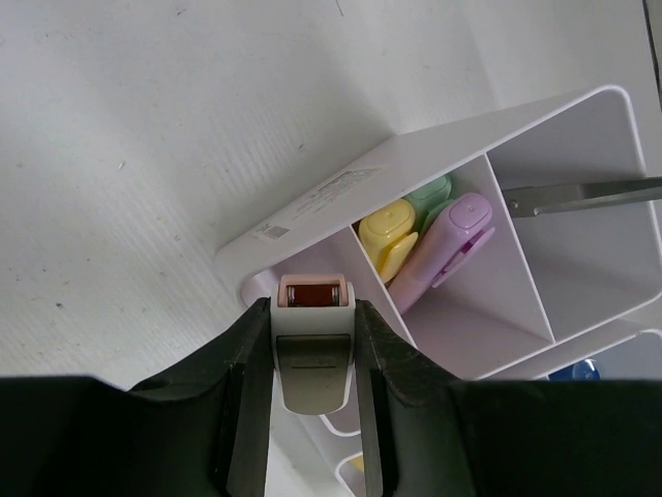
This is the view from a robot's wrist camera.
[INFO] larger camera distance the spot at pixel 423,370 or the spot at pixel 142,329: spot at pixel 142,329
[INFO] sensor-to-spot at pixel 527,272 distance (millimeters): 162
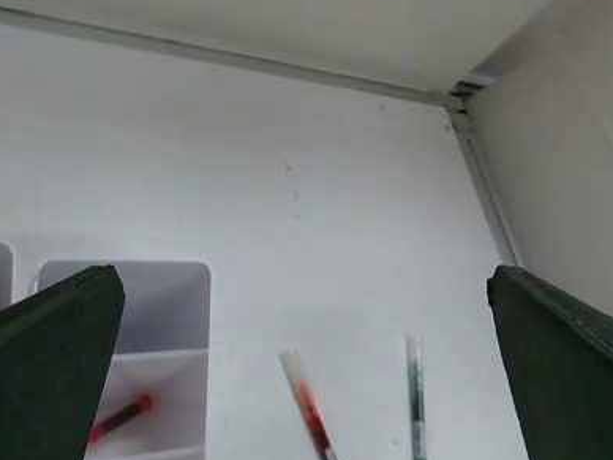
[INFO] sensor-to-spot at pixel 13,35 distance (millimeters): 520
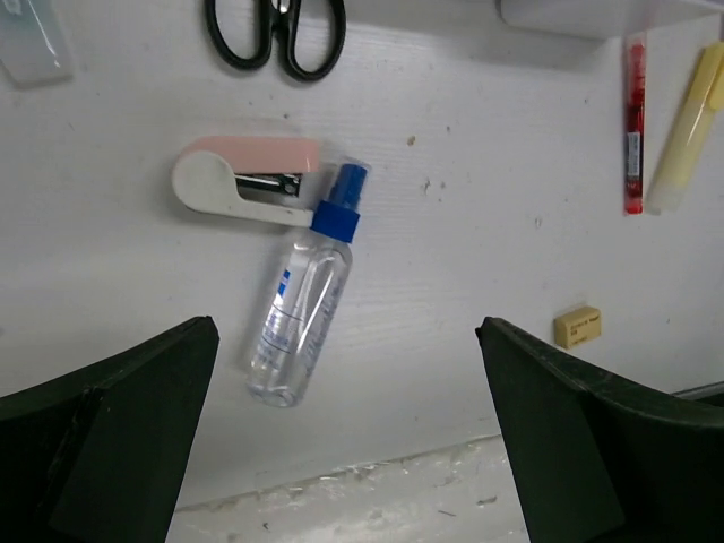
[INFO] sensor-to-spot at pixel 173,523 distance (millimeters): 250
